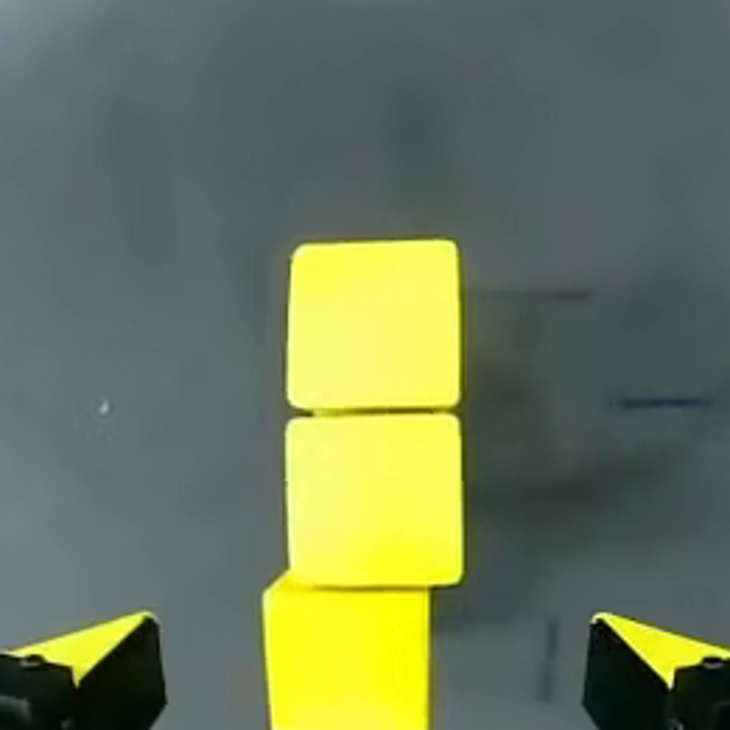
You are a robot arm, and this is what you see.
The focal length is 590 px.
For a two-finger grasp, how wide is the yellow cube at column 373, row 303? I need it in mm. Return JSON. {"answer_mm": 30}
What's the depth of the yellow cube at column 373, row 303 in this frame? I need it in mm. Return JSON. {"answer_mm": 103}
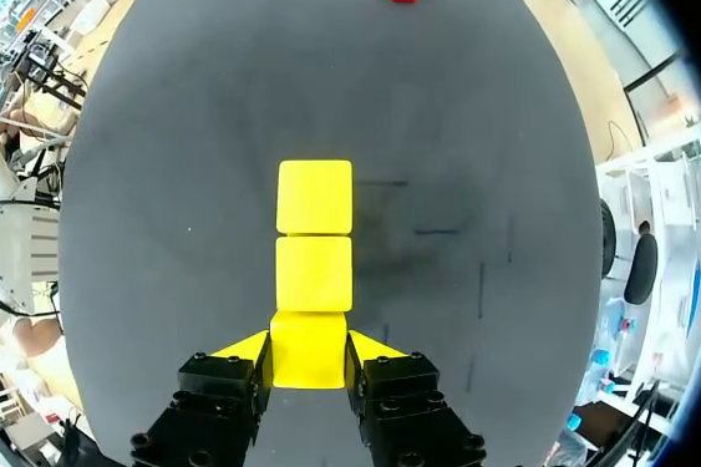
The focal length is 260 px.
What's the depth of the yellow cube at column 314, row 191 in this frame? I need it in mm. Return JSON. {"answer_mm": 106}
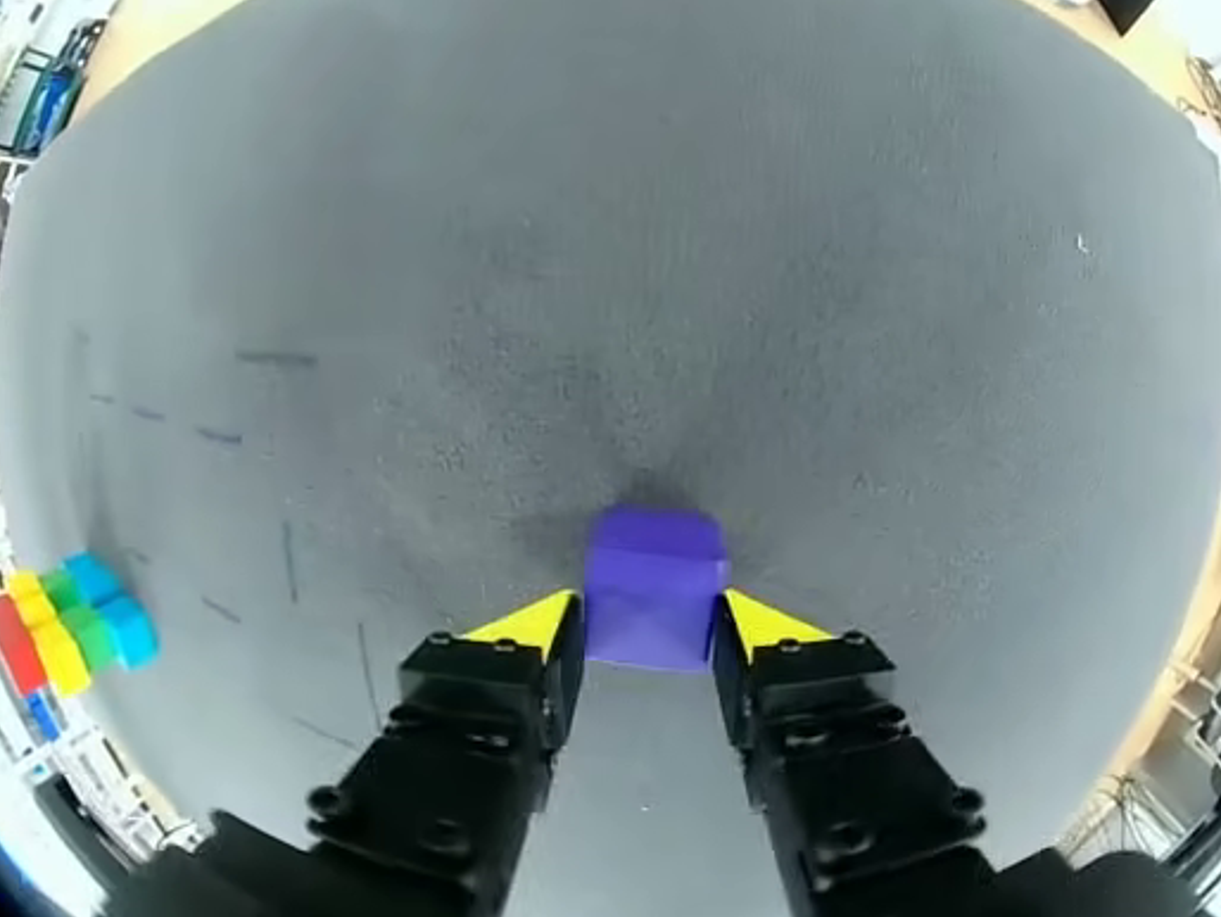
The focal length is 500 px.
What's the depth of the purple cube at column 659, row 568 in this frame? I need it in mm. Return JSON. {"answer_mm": 92}
